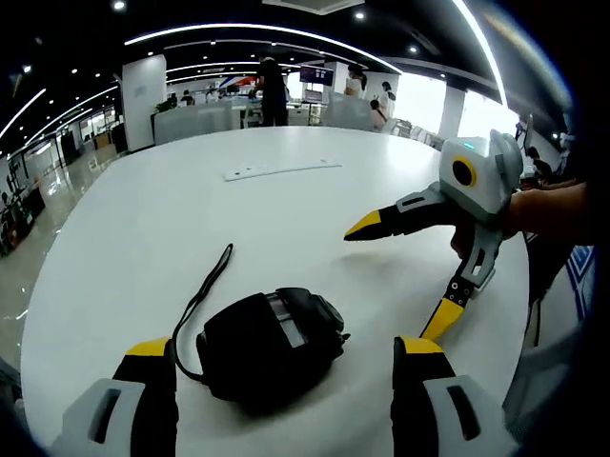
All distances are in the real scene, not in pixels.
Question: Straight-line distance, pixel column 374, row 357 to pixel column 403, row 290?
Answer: 9.2 cm

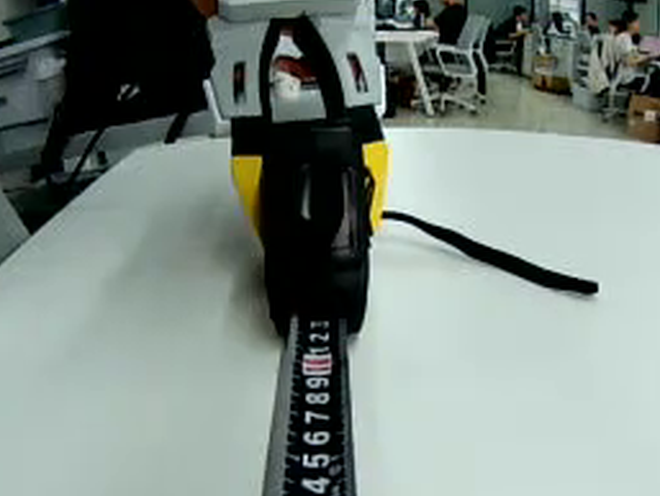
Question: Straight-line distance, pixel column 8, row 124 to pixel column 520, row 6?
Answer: 552.7 cm

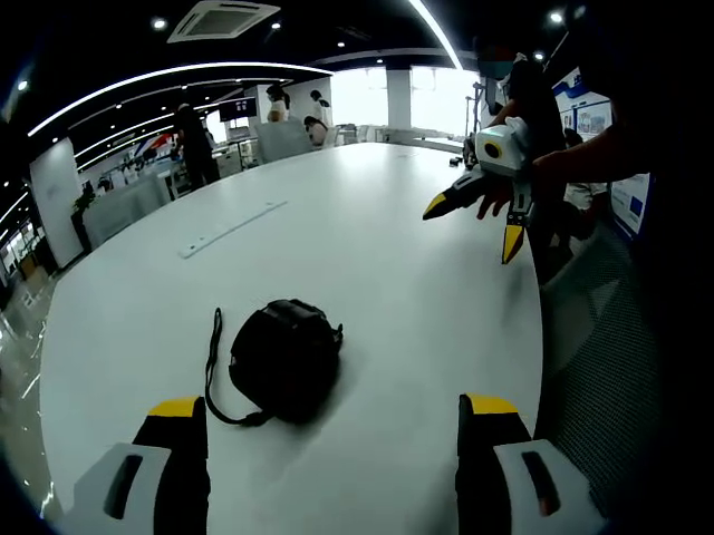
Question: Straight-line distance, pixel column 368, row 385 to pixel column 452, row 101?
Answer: 553.8 cm

